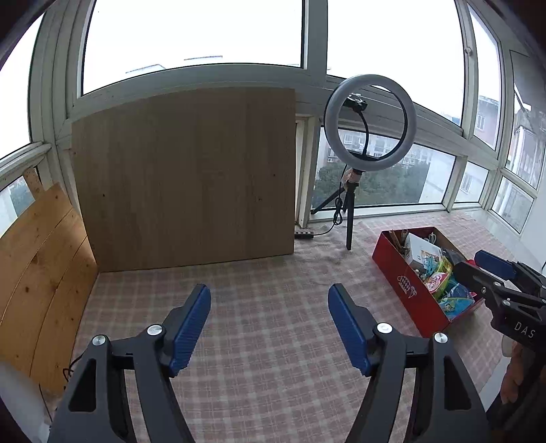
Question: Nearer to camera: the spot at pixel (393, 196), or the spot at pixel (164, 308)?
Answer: The spot at pixel (164, 308).

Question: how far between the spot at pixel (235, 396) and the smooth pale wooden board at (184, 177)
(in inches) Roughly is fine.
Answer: Roughly 17 in.

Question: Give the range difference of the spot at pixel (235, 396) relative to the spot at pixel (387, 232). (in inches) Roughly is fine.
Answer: Roughly -9 in.

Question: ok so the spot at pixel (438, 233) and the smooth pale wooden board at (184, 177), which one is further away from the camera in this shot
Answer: The spot at pixel (438, 233).

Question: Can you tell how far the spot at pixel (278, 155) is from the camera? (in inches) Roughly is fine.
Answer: Roughly 17 in.

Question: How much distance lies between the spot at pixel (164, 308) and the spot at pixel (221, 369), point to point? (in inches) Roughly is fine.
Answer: Roughly 7 in.

